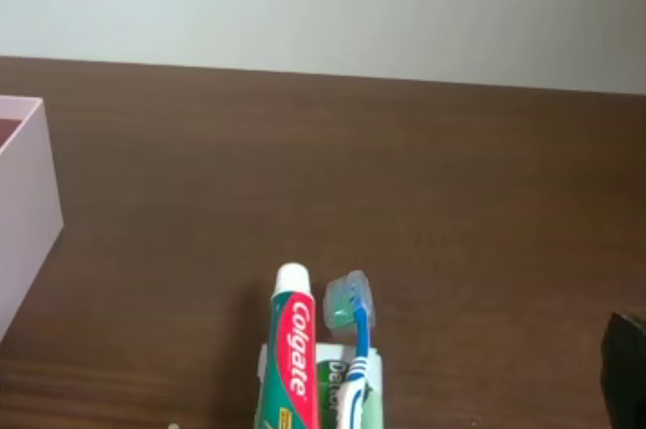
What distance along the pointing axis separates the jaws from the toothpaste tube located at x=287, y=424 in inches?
3.3 inches

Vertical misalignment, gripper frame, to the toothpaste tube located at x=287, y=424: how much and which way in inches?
down 4.5 inches

